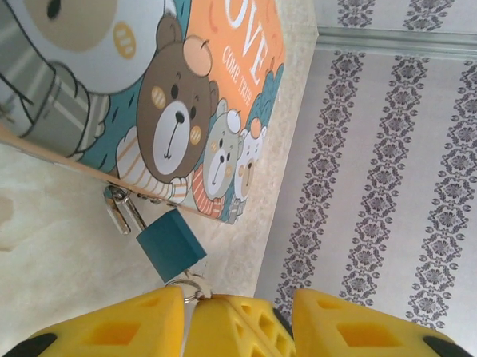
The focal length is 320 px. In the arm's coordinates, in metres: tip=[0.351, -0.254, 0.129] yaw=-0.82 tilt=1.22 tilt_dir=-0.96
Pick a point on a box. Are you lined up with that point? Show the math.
Box: at (142, 92)
Spot straight below the gripper: (129, 267)
Error right in the picture ~ 0.021 m
Error up in the picture ~ 0.053 m
Picture right, in the arm's axes = (cos(yaw), sin(yaw)) = (cos(-0.82), sin(-0.82)) = (0.682, -0.731)
Picture up, in the arm's axes = (-sin(yaw), cos(yaw)) = (0.731, 0.682)
Move = error right * picture right + error up * picture up = 0.021 * (0.682, -0.731) + 0.053 * (0.731, 0.682) = (0.053, 0.021) m
Goal = tip + move = (0.351, -0.254) + (0.053, 0.021) = (0.404, -0.233) m
Length of the move = sqrt(0.053**2 + 0.021**2) = 0.057 m
Lined up (within 0.02 m)? 0.057 >= 0.02, so no
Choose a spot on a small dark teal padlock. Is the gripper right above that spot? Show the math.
Small dark teal padlock: at (172, 249)
Spot straight below the gripper: (129, 267)
Error right in the picture ~ 0.023 m
Error up in the picture ~ -0.013 m (as if seen from straight overhead; perspective puts the point's pixel above the landing spot)
Picture right, in the arm's axes = (cos(yaw), sin(yaw)) = (cos(-0.82), sin(-0.82)) = (0.682, -0.731)
Picture up, in the arm's axes = (-sin(yaw), cos(yaw)) = (0.731, 0.682)
Move = error right * picture right + error up * picture up = 0.023 * (0.682, -0.731) + (-0.013) * (0.731, 0.682) = (0.006, -0.026) m
Goal = tip + move = (0.351, -0.254) + (0.006, -0.026) = (0.357, -0.280) m
Length of the move = sqrt(0.006**2 + (-0.026)**2) = 0.027 m
Lined up (within 0.02 m)? 0.027 >= 0.02, so no
